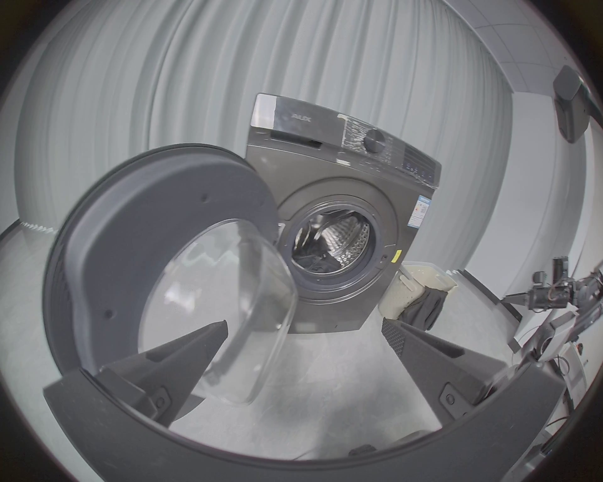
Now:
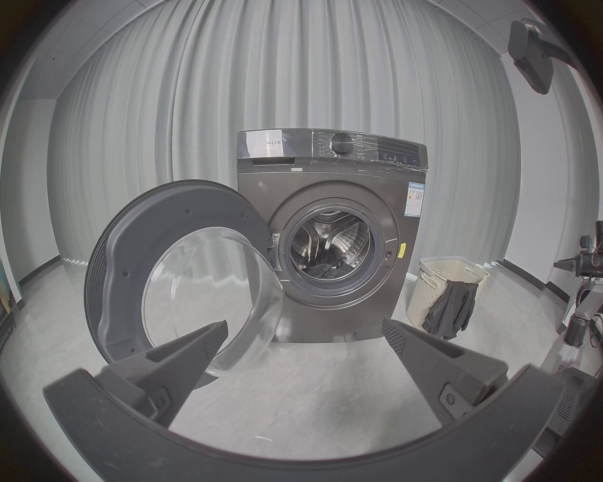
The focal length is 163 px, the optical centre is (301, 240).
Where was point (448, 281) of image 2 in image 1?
[425, 287]
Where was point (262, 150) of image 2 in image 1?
[286, 123]
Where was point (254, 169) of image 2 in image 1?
[271, 143]
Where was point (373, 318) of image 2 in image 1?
[355, 313]
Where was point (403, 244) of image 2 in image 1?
[399, 250]
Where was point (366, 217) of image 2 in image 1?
[375, 220]
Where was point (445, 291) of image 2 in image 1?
[421, 296]
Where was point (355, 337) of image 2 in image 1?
[335, 329]
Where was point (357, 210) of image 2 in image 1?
[369, 212]
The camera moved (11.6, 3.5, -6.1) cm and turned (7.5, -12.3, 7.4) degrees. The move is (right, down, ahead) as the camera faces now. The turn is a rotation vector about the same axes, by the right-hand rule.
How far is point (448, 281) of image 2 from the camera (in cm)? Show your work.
Match in image 1: (425, 287)
Lens distortion: too large to triangulate
Estimated depth ≈ 52.5 cm
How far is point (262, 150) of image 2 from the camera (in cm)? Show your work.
Match in image 1: (286, 123)
Lens distortion: too large to triangulate
Estimated depth ≈ 40.8 cm
